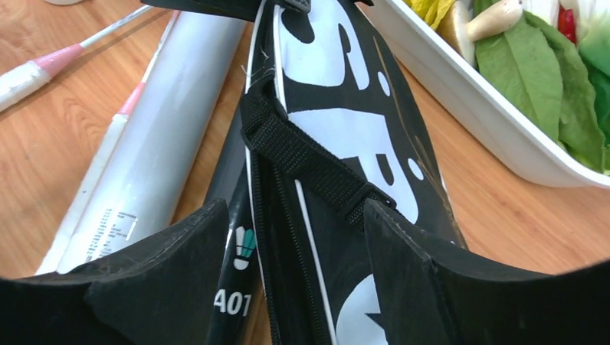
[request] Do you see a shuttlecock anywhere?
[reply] nope
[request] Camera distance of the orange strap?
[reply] orange strap not visible
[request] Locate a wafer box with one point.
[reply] wafer box not found
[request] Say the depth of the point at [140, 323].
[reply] about 77 millimetres
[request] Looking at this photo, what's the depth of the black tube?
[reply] about 236 millimetres
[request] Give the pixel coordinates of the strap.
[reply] [307, 158]
